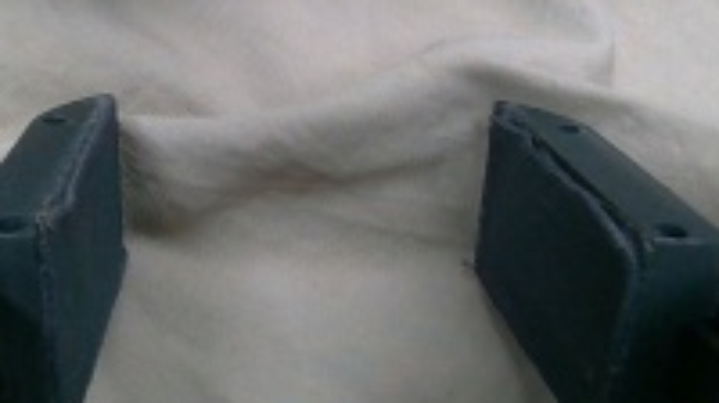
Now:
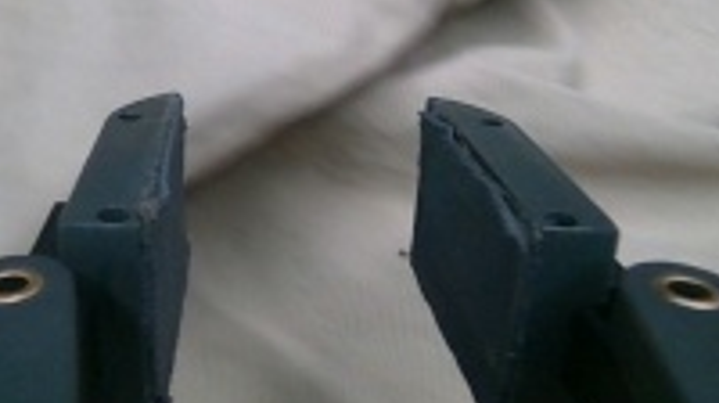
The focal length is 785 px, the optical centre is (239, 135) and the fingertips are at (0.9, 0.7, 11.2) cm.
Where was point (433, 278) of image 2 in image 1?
[509, 291]
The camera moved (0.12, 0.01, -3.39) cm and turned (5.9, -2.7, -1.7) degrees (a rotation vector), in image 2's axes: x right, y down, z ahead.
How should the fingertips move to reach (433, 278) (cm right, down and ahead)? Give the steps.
In image 1: (509, 291)
Lens distortion: small
Corrected for the turn = (509, 291) rotated by (-5.9, 2.7, 1.7) degrees = (553, 390)
Parallax in x = 553 − 433 = 120 px
Pixels from centre = 553 − 239 = 314 px
Depth = (focal length × move right − pixels from centre × move ahead) / parallax = (785 × 0.12 − 314 × (-3.39)) / 120 = (94.2 − (-1064.46)) / 120 = 1158.66 / 120 = 9.7 cm
Right of the camera = (x − centre x) × depth / focal length = (433 − 239) × 9.7 / 785 = 2.4 cm
Down from the camera = (y − centre y) × depth / focal length = (278 − 135) × 9.7 / 785 = 1.8 cm
From the fingertips = (right, down, depth) − fingertips = (2.4, 1.8, 9.7) − (0.9, 0.7, 11.2) = (1.5, 1.1, -1.5) cm
Would the fingertips close on that exact spot? yes
